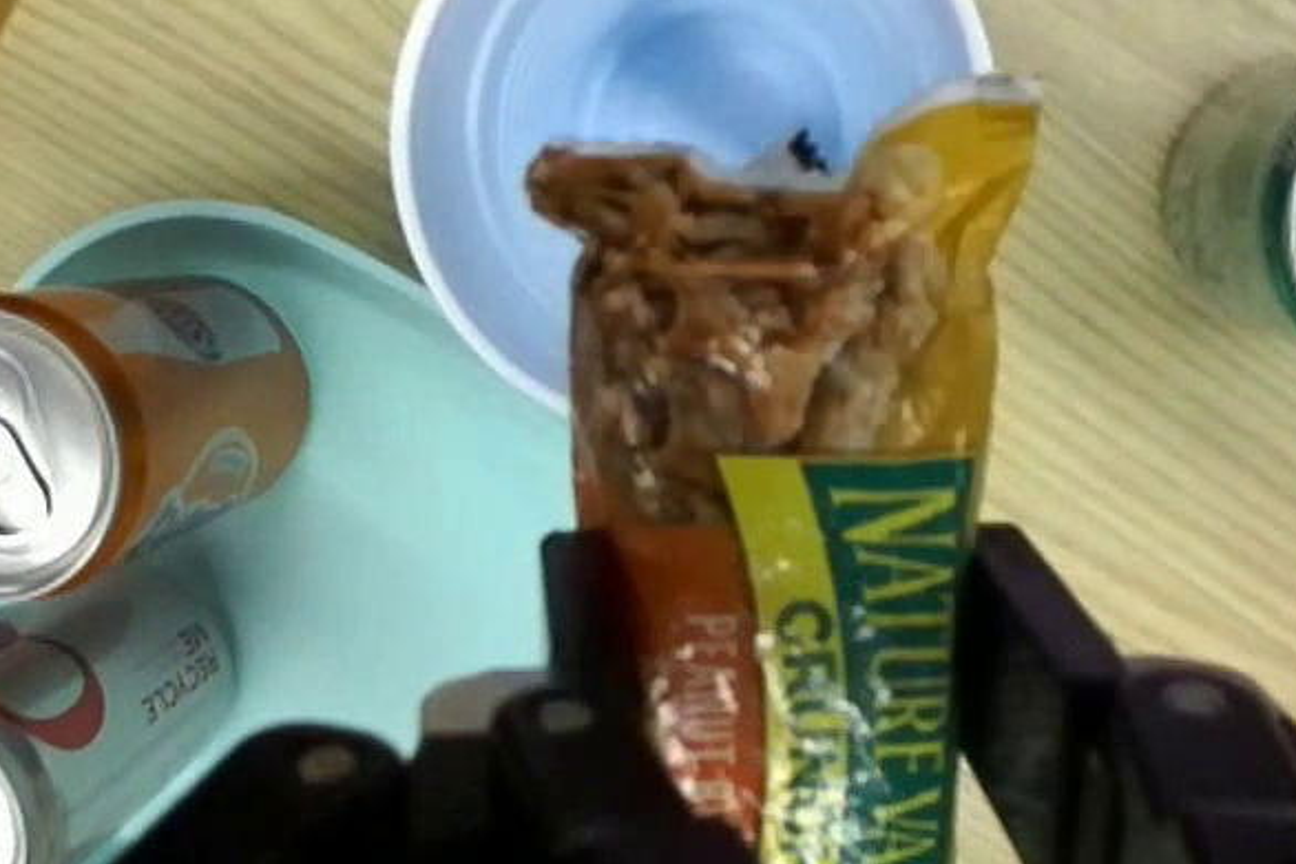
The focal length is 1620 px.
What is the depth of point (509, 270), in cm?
26.9
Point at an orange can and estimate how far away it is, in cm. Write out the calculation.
Pixel: (80, 414)
Edge pixels: (66, 289), (95, 574)
Span in the image = √((95 − 66)² + (574 − 289)²) = 286 px
True span ≈ 5.3 cm
Depth = focal length × true span / span in the image = 1620 × 5.3 / 286 = 30.0 cm
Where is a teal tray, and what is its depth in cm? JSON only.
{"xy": [363, 569], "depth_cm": 39.7}
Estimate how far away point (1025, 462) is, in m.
0.363
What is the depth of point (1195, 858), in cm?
10.1
